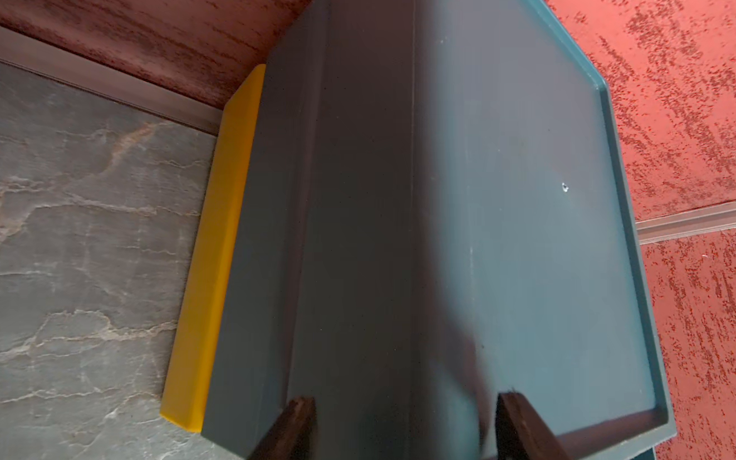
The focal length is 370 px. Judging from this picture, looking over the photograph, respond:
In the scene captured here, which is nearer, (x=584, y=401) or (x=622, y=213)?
(x=584, y=401)

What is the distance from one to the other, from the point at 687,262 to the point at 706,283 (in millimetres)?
39

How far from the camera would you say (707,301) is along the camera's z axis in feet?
1.817

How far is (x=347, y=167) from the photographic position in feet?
0.448

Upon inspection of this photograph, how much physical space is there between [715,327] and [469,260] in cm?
69.0

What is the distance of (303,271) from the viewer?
0.143 m

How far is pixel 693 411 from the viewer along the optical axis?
1.814ft

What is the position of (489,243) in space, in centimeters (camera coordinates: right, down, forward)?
(3.9, 0.4, 11.6)

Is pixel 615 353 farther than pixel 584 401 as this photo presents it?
Yes

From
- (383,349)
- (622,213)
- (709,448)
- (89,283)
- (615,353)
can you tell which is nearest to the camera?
(383,349)

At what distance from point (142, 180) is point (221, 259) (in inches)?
3.74

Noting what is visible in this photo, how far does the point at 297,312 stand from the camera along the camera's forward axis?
0.140m

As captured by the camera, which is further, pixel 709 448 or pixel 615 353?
pixel 709 448

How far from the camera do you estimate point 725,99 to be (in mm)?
283

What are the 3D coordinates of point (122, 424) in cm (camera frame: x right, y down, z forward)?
(-13.8, 10.2, 23.9)

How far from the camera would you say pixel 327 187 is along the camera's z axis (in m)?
0.144

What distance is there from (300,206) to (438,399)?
9.6cm

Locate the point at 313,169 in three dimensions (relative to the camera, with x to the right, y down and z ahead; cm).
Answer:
(-2.2, -2.4, 15.7)

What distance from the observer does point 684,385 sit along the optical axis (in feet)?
1.856

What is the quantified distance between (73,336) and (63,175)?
0.087 metres

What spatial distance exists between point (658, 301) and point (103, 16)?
79.3cm

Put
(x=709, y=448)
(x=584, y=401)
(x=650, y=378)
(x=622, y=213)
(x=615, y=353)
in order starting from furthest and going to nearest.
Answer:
(x=709, y=448), (x=622, y=213), (x=650, y=378), (x=615, y=353), (x=584, y=401)

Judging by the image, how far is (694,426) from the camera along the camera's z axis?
55.1 cm
